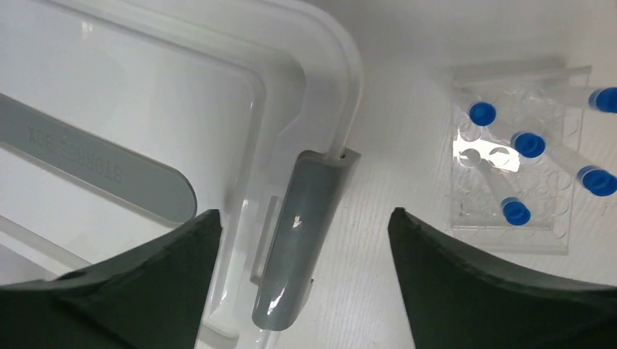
Range to the holed rack @ (473, 207) (inches)? 10.6
Please tell me whether point (547, 223) or point (436, 325) is farther from the camera. point (547, 223)
I want to know how far point (321, 254) is from the camera. Use inches. 13.0
Given 3in, is point (547, 302) nearer the camera than that? Yes.
